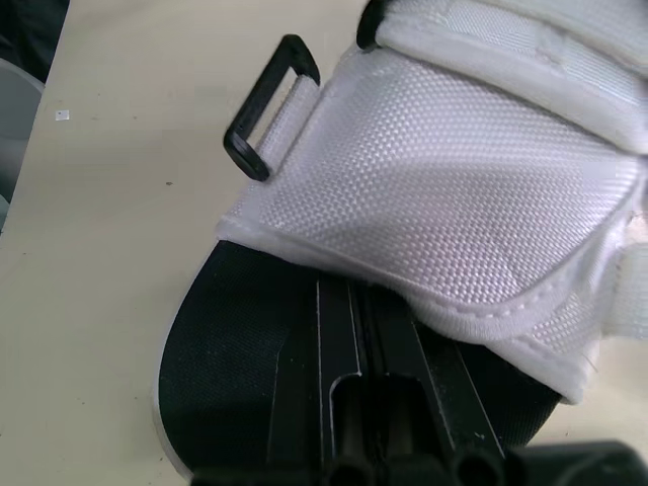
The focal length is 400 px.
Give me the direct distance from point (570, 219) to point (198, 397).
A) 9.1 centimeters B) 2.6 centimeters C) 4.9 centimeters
A

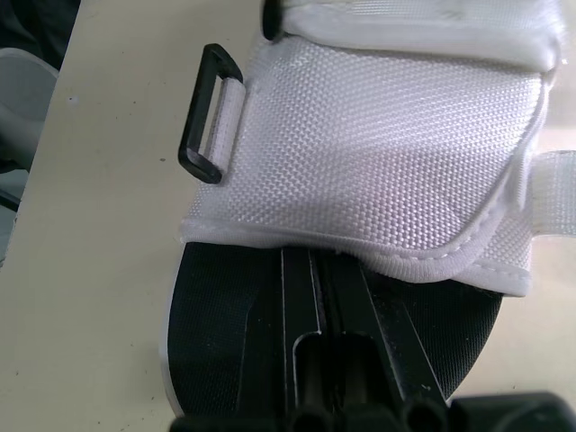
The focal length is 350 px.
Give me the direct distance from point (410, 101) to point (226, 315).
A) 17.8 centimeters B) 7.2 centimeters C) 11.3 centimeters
B

